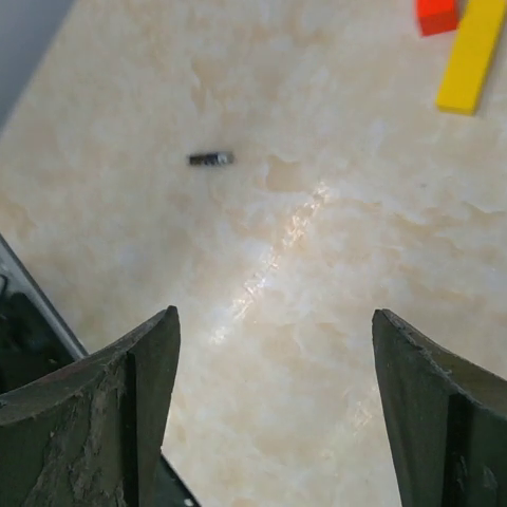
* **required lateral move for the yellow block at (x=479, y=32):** right
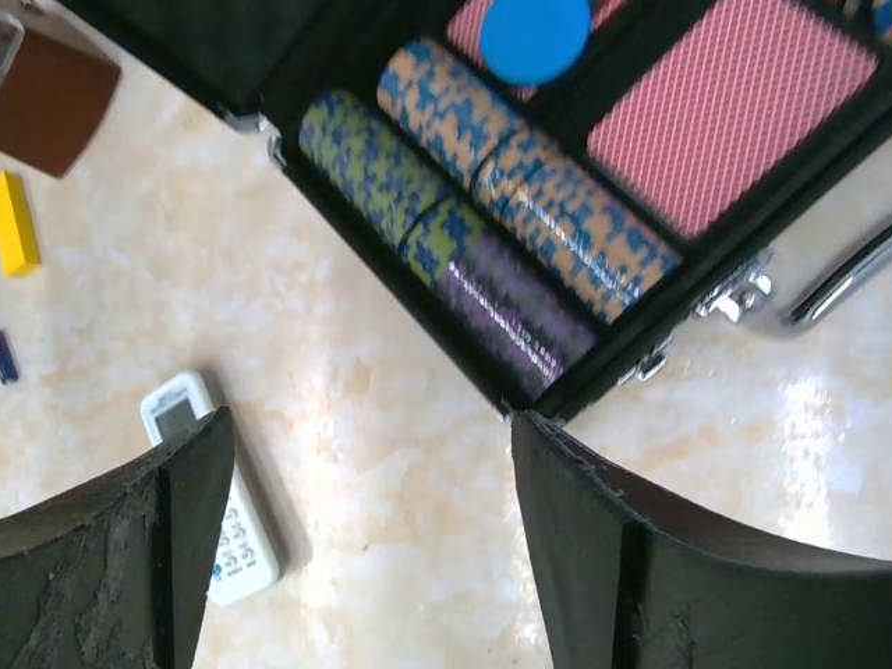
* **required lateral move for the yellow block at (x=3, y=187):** left
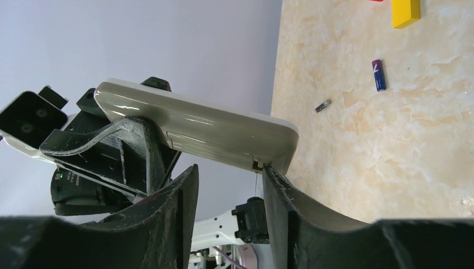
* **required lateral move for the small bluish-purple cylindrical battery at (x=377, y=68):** right
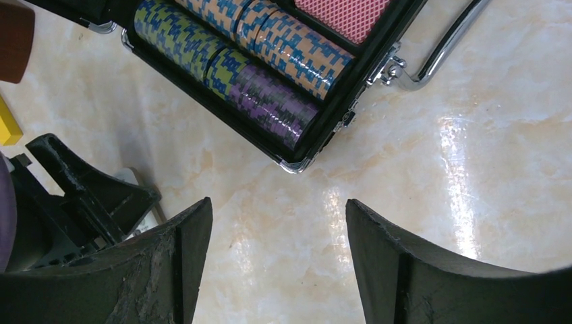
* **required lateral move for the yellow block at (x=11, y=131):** left
